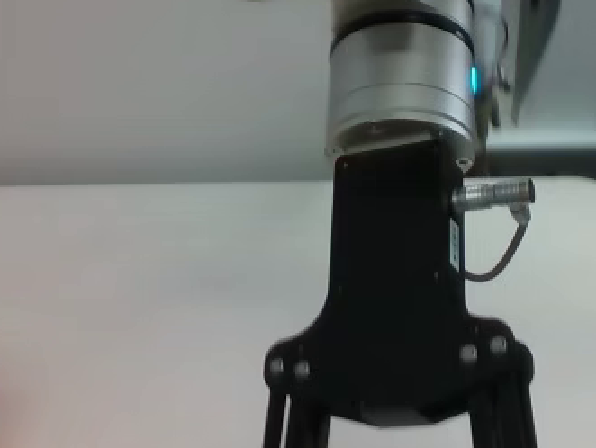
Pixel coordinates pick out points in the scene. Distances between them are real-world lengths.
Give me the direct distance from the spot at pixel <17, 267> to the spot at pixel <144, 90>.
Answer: Taking depth into account, the spot at pixel <17, 267> and the spot at pixel <144, 90> are 175 mm apart.
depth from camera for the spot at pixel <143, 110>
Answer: From the lens, the spot at pixel <143, 110> is about 828 mm away.
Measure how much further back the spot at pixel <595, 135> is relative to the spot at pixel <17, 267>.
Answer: Taking the spot at pixel <17, 267> as the reference, the spot at pixel <595, 135> is farther away by 1484 mm.
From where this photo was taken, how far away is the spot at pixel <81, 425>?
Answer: In this image, the depth of the spot at pixel <81, 425> is roughly 576 mm.
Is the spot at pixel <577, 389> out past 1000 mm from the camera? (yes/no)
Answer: no
